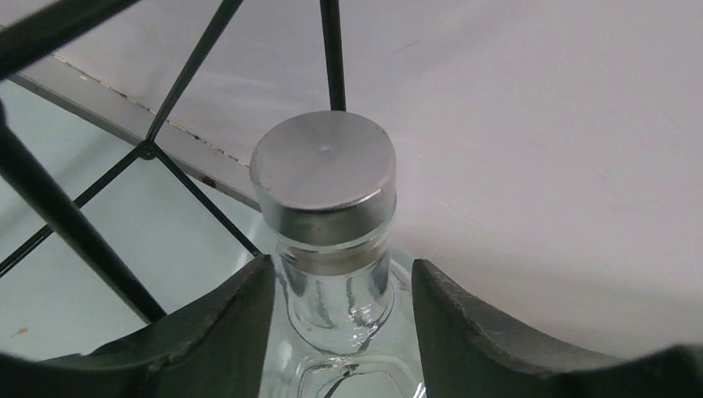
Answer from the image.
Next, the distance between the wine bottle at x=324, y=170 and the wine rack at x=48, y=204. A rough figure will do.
0.05 m.

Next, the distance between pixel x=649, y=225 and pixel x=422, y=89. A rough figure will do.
0.15 m.

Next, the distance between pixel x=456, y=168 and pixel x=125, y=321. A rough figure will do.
0.20 m.

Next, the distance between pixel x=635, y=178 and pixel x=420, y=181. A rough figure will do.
0.11 m.

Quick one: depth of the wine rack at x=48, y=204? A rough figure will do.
0.07 m.

